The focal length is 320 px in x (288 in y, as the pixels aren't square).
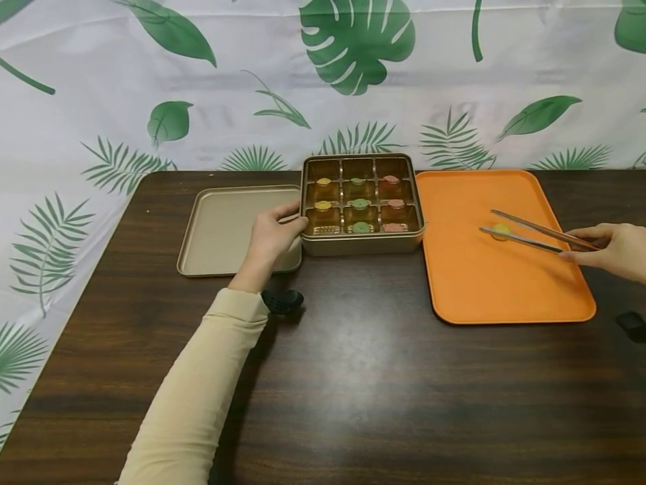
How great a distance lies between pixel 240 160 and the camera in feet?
2.008

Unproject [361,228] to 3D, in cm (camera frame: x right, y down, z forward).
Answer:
(6.1, -2.5, 50.6)

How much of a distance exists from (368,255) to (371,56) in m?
0.309

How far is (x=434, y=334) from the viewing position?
41.5 cm

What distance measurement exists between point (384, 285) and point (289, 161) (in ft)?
1.028

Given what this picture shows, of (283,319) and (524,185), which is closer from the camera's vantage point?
(283,319)

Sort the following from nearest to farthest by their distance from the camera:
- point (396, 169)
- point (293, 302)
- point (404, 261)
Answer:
point (293, 302) < point (404, 261) < point (396, 169)

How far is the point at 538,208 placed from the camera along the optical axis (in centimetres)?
50.2

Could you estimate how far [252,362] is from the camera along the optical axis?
42.4cm

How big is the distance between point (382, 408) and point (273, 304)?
0.612 ft

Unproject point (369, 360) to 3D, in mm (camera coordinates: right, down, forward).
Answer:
(59, 166, 404)

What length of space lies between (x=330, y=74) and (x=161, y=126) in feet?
0.995

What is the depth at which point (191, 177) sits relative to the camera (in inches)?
24.68

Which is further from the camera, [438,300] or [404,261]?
[404,261]

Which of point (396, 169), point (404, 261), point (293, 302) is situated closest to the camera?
point (293, 302)

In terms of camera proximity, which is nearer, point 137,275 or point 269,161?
point 137,275

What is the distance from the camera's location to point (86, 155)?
0.532 m

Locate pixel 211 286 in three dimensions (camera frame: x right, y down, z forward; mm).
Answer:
(-163, 73, 493)

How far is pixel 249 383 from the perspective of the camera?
1.347 ft

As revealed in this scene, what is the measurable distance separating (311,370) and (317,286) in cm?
12.5

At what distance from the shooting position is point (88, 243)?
0.563m

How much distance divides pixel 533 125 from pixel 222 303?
1.812 feet

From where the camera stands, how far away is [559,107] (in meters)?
0.468
